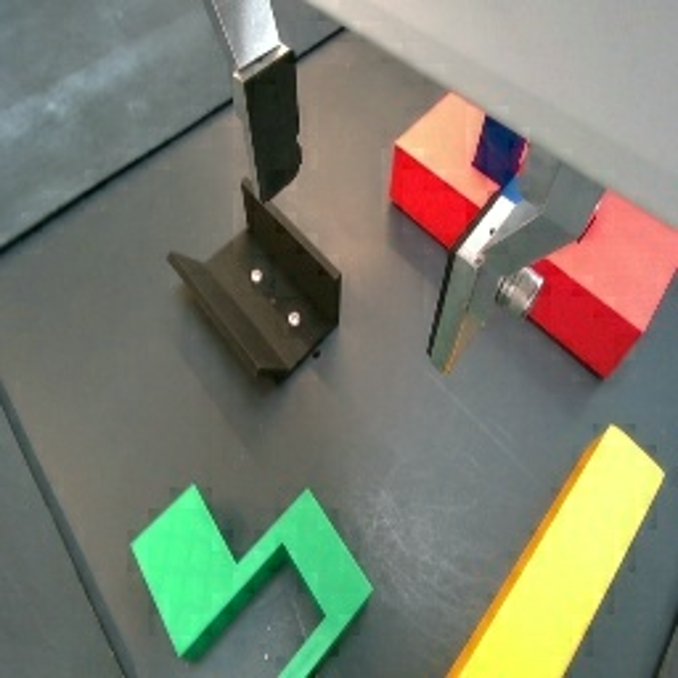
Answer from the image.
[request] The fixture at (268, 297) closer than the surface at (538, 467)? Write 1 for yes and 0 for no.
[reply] 0
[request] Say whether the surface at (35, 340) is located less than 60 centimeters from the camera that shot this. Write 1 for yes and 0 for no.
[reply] 1
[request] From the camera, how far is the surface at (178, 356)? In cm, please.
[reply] 34.6 centimeters
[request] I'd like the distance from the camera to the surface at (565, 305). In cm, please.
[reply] 32.9 centimeters
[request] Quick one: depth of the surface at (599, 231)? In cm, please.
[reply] 33.5 centimeters
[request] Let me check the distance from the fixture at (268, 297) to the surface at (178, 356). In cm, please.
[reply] 8.4 centimeters
